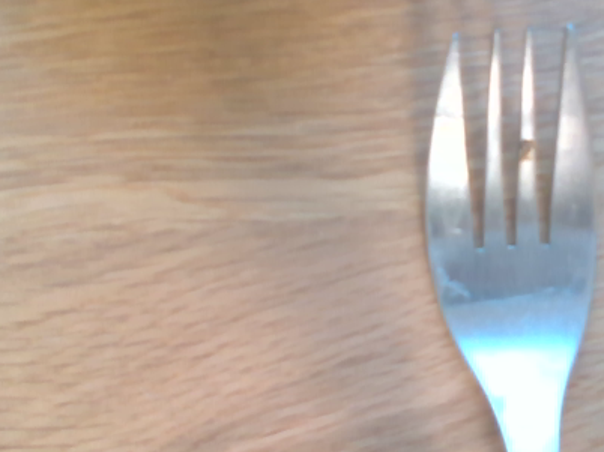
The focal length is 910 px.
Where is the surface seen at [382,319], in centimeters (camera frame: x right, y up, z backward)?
(1.3, -1.6, -15.2)

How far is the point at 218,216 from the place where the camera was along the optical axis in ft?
0.504

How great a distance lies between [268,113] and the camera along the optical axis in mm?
154

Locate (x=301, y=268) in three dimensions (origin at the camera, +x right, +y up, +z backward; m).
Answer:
(0.000, -0.007, -0.153)

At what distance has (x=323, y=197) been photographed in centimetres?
15.3

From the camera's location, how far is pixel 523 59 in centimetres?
15.2

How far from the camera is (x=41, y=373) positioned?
154 millimetres

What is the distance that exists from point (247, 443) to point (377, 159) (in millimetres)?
52

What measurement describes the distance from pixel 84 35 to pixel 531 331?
90 millimetres

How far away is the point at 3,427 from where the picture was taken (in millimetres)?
155

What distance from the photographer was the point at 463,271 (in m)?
0.152

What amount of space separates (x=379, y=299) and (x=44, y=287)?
0.183ft

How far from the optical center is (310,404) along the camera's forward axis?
0.499ft

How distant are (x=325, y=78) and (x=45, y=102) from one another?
0.155 feet

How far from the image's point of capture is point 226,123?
15.4 centimetres

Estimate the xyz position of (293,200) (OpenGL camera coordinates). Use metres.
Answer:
(-0.001, 0.004, -0.153)

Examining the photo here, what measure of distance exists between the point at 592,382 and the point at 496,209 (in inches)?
1.27
